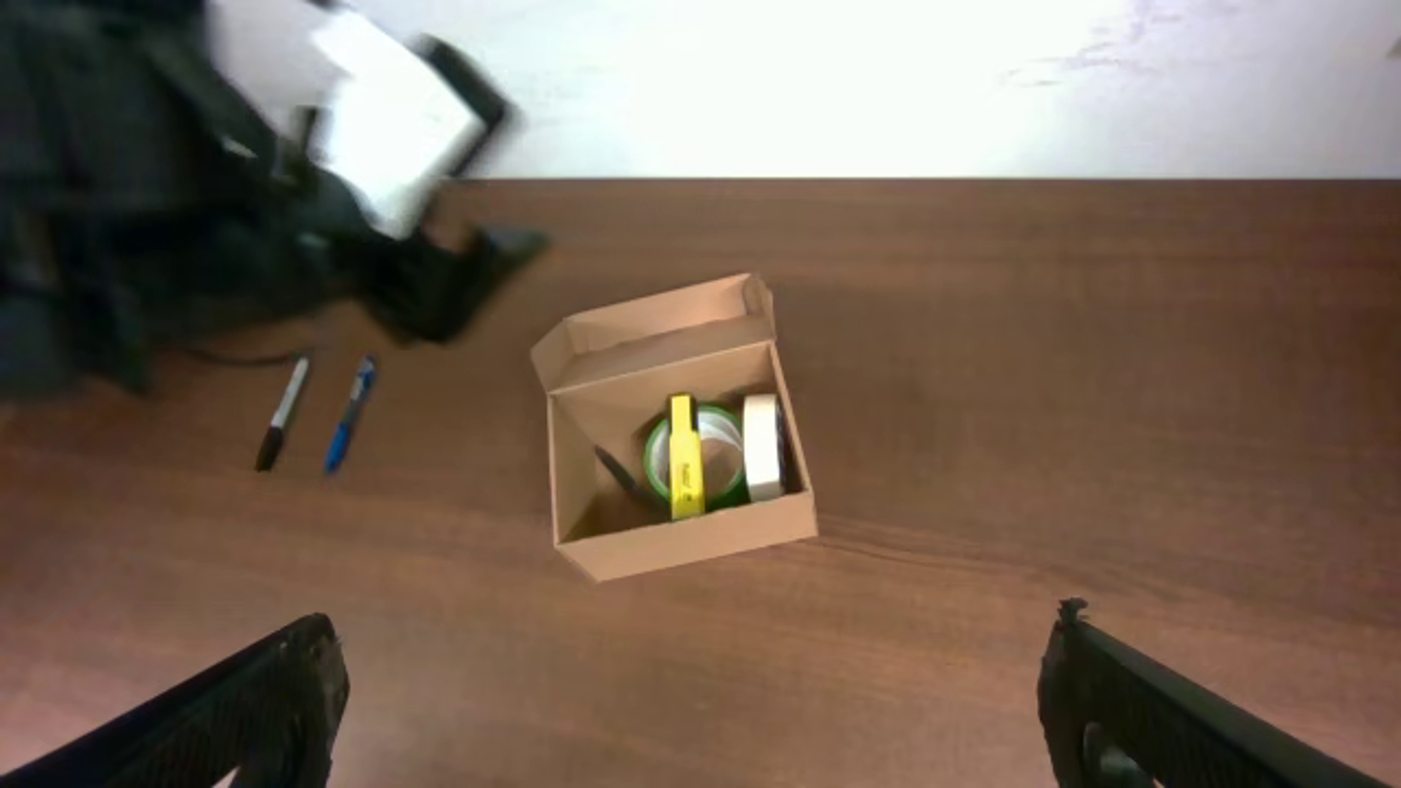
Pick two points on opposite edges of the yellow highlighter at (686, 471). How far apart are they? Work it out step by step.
Real size: about 10.1 cm
Edges: (683, 394), (688, 515)
Apparent size = sqrt((688 - 683)^2 + (515 - 394)^2) = 121 px
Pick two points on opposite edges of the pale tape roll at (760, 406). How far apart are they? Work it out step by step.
Real size: about 8.3 cm
Edges: (760, 394), (766, 499)
Apparent size = sqrt((766 - 760)^2 + (499 - 394)^2) = 105 px
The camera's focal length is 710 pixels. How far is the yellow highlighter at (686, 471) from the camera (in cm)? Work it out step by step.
Depth = focal length * real size / apparent size = 710 * 10.1 / 121 = 59.3 cm
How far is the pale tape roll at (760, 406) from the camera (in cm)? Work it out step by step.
Depth = focal length * real size / apparent size = 710 * 8.3 / 105 = 56.1 cm
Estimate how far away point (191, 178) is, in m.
0.24
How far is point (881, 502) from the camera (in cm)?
59.3
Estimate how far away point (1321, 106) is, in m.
0.61
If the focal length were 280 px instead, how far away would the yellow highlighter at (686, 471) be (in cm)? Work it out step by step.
Depth = focal length * real size / apparent size = 280 * 10.1 / 121 = 23.4 cm
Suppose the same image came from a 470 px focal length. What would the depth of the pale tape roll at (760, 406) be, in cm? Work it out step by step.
Depth = focal length * real size / apparent size = 470 * 8.3 / 105 = 37.2 cm
